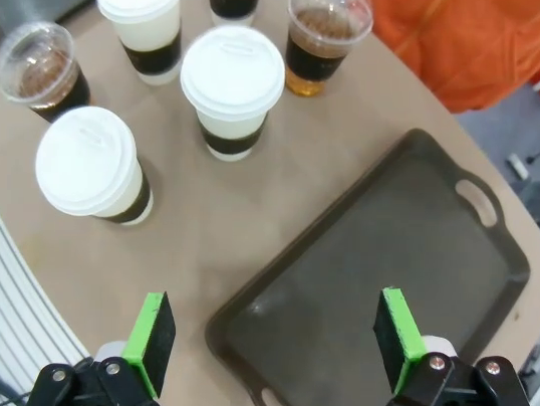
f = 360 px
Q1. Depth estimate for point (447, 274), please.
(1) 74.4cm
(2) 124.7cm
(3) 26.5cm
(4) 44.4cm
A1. 4

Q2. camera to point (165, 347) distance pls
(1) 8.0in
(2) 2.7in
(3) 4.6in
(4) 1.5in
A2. 3

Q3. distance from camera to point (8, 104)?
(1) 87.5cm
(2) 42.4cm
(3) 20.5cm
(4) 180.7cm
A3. 2

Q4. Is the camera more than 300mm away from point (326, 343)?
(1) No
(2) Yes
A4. 2

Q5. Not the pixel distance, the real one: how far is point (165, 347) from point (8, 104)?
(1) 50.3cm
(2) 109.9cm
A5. 1

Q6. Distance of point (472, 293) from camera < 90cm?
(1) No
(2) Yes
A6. 2

